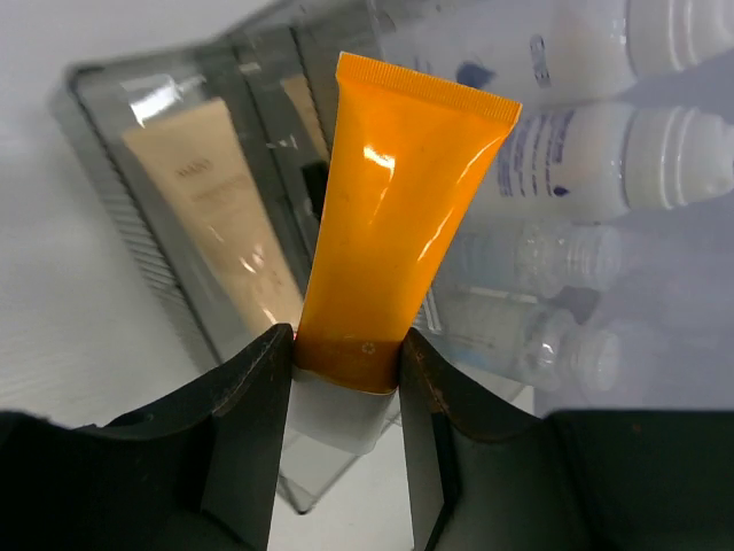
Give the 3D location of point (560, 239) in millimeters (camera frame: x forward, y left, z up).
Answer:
(180, -80, 18)

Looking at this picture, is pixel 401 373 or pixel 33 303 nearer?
pixel 401 373

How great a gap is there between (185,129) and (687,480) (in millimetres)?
226

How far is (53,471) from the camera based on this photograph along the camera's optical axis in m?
0.041

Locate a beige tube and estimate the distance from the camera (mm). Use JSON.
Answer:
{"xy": [224, 219], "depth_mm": 220}

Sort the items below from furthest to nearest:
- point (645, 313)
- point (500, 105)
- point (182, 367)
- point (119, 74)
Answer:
point (182, 367) → point (119, 74) → point (645, 313) → point (500, 105)

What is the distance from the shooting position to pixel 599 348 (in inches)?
7.76

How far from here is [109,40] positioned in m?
0.241

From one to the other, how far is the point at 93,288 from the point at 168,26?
0.159m

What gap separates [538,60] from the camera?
0.145 metres

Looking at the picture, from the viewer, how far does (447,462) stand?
0.220ft

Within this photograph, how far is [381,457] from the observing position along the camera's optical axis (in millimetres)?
452

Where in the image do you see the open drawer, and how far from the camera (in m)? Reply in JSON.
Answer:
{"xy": [139, 230], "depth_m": 0.189}

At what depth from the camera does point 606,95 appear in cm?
14.4

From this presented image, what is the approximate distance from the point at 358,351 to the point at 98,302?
0.192m

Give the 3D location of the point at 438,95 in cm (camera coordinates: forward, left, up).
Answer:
(10.5, -1.8, 4.4)

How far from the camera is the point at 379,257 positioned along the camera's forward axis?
12.4 cm

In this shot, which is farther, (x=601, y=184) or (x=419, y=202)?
(x=601, y=184)

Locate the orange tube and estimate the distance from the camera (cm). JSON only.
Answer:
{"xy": [396, 207], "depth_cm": 11.8}
